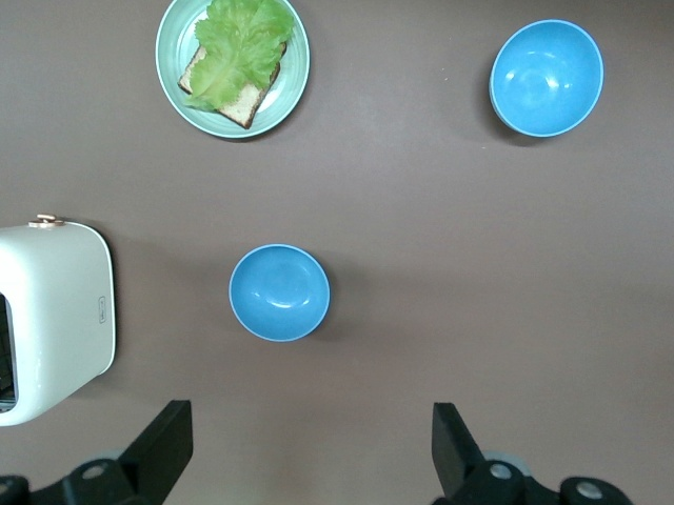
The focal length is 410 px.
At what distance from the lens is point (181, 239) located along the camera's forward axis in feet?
1.92

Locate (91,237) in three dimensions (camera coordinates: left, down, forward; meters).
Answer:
(0.347, -0.028, 0.565)

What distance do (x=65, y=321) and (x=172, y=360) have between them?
0.17 meters

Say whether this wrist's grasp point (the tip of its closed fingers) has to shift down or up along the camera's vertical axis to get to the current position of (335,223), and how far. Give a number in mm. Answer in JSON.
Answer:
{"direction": "up", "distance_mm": 109}

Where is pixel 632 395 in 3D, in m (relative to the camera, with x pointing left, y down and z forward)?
(-0.438, 0.207, 0.607)

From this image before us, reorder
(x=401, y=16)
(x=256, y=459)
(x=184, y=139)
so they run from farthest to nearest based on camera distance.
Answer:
(x=256, y=459) > (x=184, y=139) > (x=401, y=16)

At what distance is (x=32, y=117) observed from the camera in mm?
561

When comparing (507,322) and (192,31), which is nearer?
(192,31)

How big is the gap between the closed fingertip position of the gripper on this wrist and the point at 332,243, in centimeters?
42.4

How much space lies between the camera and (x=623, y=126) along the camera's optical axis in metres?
0.54

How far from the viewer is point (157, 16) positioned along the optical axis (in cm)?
53.1

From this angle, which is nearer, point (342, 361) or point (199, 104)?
point (199, 104)

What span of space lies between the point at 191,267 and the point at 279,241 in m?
0.14

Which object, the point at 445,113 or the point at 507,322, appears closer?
the point at 445,113

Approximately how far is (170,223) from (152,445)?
1.677ft

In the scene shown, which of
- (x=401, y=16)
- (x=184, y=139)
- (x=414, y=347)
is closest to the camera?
(x=401, y=16)

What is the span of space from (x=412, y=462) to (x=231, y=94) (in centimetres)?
60.3

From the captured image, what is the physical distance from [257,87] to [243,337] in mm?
352

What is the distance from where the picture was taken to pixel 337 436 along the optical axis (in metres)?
0.64

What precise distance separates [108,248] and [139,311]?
0.337 feet

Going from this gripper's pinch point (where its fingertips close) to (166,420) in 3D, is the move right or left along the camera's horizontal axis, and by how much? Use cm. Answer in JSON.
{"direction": "left", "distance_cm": 4.6}

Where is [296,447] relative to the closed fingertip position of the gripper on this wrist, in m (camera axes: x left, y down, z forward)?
(0.059, 0.240, 0.479)

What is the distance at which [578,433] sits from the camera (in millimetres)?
622

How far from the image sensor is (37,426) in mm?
652

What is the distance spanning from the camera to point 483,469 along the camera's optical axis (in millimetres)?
106

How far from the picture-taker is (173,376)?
0.63 metres

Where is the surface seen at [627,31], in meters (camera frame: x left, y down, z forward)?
(-0.365, -0.288, 0.515)
